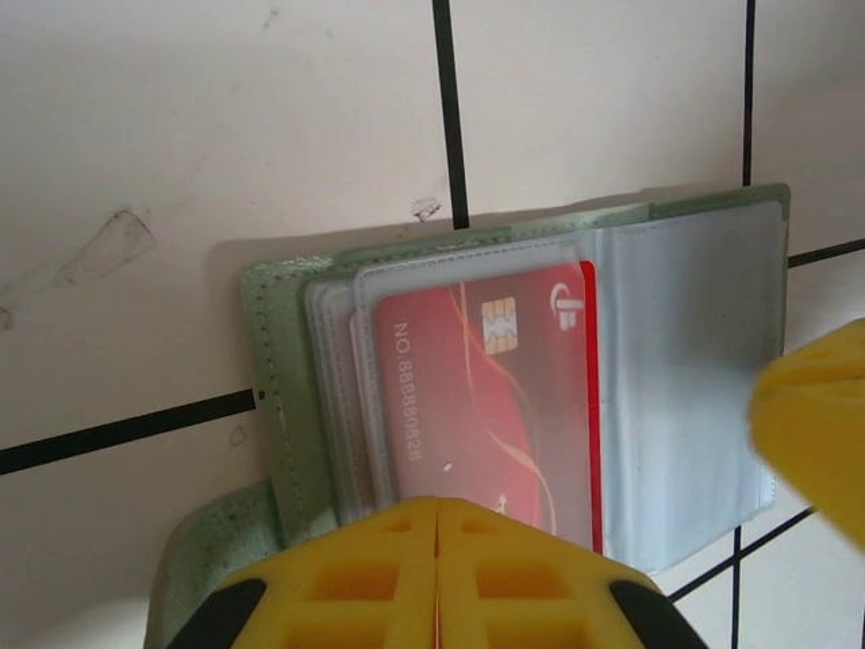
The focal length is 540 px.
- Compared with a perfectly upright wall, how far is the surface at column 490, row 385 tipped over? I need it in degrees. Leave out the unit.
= 88
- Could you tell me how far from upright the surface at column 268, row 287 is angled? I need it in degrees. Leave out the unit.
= 73
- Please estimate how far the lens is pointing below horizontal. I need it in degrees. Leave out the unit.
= 60
